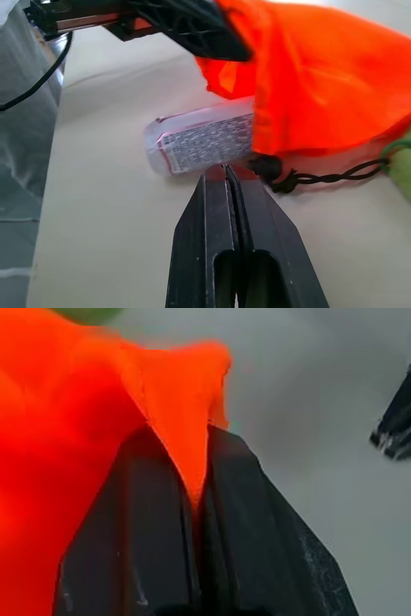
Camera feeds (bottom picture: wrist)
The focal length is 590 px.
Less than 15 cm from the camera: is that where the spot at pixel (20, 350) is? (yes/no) Yes
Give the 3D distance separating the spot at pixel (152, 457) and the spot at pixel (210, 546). About 1.5 cm
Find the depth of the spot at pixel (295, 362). About 23.2 cm
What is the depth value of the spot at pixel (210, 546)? About 6.9 cm
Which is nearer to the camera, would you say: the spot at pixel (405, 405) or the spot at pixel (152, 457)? The spot at pixel (152, 457)
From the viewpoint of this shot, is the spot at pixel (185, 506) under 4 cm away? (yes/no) No
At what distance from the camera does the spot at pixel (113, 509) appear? About 7.1 cm
